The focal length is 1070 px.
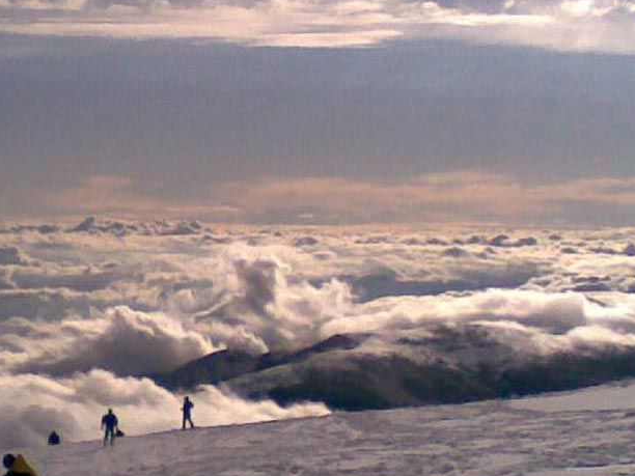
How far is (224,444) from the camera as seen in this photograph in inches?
1178

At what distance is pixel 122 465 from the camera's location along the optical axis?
88.6ft

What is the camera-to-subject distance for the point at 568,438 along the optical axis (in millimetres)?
25712

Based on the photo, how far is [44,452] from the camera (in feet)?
105

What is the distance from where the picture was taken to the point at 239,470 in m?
24.0

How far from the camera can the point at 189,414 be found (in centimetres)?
4084

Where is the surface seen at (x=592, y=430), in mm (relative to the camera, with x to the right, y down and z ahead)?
(6608, 4728, 26719)

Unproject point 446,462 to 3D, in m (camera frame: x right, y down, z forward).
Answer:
(2.70, 4.78, 22.98)

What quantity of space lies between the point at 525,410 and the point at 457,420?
303cm

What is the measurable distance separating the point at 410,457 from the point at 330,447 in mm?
3565

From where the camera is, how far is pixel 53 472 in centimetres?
2614

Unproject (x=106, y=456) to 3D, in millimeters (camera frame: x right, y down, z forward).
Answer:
(-5975, 6216, 29605)

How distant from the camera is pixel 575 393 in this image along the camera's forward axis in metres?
40.2

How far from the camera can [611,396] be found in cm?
3680
